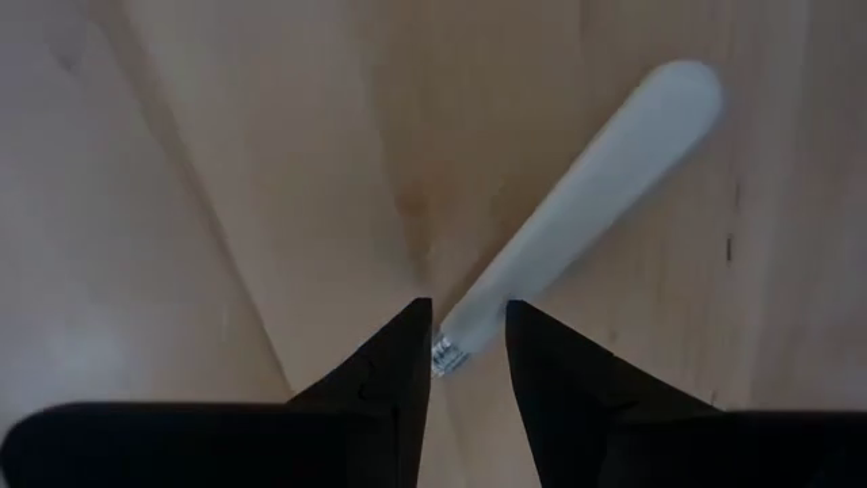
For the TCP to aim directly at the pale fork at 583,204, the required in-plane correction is 27 millimeters to the right and 28 millimeters up.
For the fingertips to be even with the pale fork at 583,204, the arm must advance 12 millimeters.
